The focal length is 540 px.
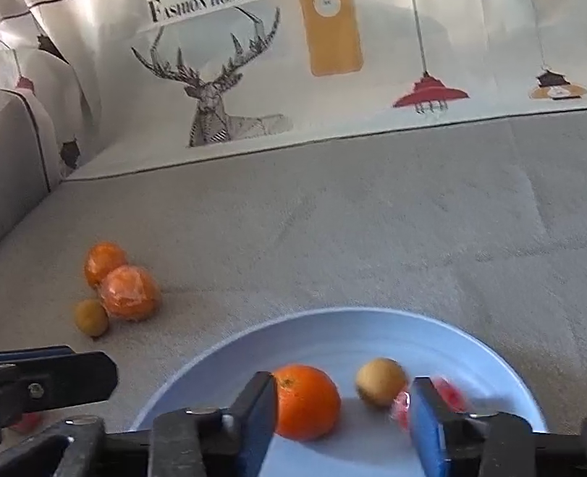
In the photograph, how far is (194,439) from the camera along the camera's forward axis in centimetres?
9.1

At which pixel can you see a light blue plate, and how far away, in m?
[487, 355], 0.236 m

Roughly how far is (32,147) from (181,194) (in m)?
0.191

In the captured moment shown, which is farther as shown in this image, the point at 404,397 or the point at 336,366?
the point at 336,366

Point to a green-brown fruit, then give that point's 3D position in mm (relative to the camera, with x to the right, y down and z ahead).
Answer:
(90, 318), at (-143, 55, 360)

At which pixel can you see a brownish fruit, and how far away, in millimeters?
(380, 381), 247 millimeters

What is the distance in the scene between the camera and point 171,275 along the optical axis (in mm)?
410

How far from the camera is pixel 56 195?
1.902ft

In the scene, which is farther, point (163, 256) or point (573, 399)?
point (163, 256)

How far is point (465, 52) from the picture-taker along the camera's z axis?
55.3 centimetres

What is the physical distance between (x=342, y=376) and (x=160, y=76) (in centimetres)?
50.4

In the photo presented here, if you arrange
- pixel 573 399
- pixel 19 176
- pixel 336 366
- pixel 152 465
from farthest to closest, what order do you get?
pixel 19 176 > pixel 336 366 > pixel 573 399 > pixel 152 465

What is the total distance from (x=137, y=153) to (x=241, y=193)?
202 millimetres

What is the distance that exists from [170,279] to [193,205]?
104mm

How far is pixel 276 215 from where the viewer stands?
1.445 ft

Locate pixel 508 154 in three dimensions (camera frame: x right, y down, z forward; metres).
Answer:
(0.179, -0.072, 0.426)

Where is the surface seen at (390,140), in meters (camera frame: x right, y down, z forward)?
(0.090, -0.093, 0.498)

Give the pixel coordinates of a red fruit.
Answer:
(451, 392)

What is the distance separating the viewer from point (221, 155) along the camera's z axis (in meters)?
0.564

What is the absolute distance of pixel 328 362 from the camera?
0.930ft

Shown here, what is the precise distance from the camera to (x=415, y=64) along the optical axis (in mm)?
571
